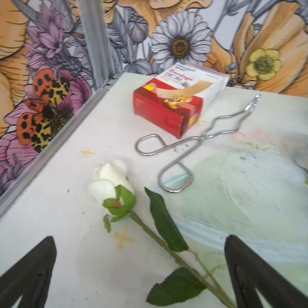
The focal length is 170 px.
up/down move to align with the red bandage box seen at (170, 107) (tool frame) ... up by 2.3 cm
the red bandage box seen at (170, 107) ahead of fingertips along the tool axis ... 19.7 cm
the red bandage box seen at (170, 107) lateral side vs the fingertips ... right
